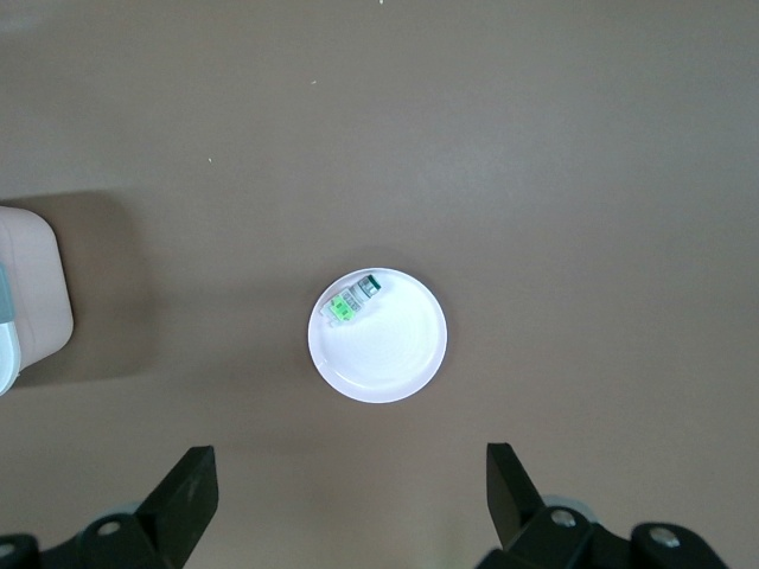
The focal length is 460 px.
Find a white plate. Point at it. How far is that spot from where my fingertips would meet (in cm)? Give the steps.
Where the fingertips would meet: pixel (351, 453), depth ≈ 16.4 cm
White plate: pixel (377, 358), depth ≈ 63.0 cm
Ahead = object depth − fingertip depth = 63.0 − 16.4 = 46.6 cm
Right of the fingertips ≈ 0.5 cm
Down from the fingertips ≈ 3.9 cm
Distance = √(ahead² + right² + down²) = √(46.6² + 0.5² + 3.9²) = 46.8 cm
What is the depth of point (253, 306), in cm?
62.5
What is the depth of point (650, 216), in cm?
60.0
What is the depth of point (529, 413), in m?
0.642
